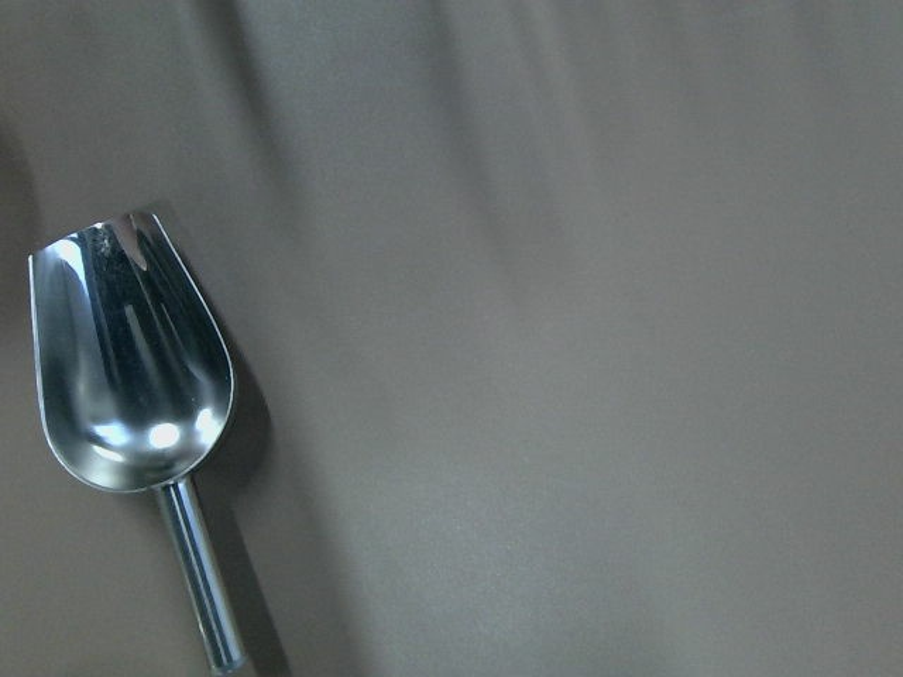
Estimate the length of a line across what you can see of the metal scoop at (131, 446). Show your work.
True size ≈ 7.8 cm
Endpoints: (54, 453), (215, 440)
Size in the image = √((215 - 54)² + (453 - 440)²) = 162 px
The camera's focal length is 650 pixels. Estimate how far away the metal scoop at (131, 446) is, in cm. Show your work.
Depth = focal length × true size / size in the image = 650 × 7.8 / 162 = 31.3 cm
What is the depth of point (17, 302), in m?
0.357
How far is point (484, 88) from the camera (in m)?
0.361
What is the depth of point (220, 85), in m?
0.356
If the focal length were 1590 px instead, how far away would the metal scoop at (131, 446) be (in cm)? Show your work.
Depth = focal length × true size / size in the image = 1590 × 7.8 / 162 = 76.6 cm
